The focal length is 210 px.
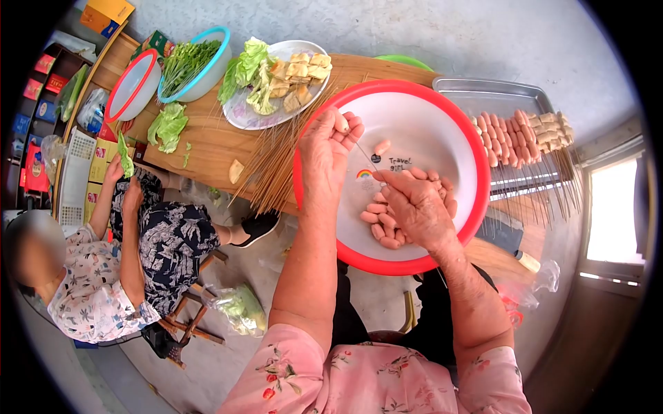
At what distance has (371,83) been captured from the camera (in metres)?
0.37

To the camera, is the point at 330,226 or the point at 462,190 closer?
the point at 330,226

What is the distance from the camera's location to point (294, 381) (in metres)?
0.17

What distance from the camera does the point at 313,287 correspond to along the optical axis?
0.26 meters

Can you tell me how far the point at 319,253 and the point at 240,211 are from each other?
29.63 inches

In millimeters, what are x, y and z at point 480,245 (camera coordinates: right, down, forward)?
(360, 93, 396)

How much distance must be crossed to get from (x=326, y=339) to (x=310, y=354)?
5.1cm

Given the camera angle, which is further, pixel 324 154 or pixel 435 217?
pixel 324 154

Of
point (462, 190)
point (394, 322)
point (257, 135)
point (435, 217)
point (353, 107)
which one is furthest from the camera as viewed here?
point (394, 322)

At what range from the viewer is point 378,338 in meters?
0.44

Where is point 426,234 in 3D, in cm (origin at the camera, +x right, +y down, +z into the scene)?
(10.8, 3.1, 21.1)

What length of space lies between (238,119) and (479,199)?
63.8 centimetres

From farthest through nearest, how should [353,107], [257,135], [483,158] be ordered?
[257,135]
[353,107]
[483,158]

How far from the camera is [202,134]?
596 mm

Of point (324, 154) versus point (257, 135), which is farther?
point (257, 135)

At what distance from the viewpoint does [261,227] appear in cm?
80.2

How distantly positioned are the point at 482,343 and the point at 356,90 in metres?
0.49

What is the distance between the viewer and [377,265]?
0.34 meters

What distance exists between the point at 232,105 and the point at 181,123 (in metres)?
0.24

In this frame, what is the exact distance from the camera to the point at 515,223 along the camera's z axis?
36.7 cm

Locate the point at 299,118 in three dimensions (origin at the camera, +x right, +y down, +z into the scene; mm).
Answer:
(-68, -216, 492)

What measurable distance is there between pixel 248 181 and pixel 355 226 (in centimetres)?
30.2

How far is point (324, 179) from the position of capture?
27.3 cm
